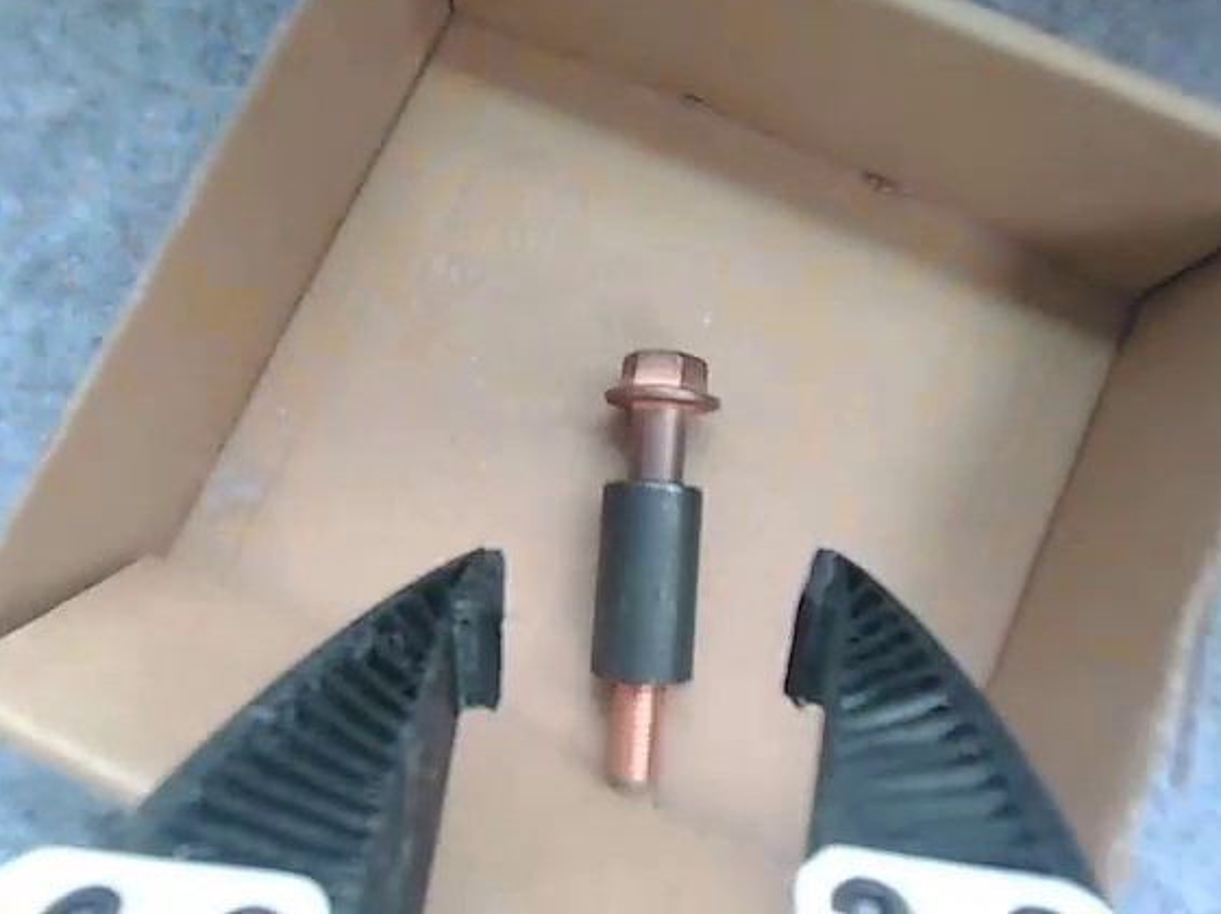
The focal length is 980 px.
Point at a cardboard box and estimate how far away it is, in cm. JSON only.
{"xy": [571, 118], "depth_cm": 19.6}
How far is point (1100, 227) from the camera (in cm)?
17.4
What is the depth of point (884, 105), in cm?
16.9
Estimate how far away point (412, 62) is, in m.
0.193
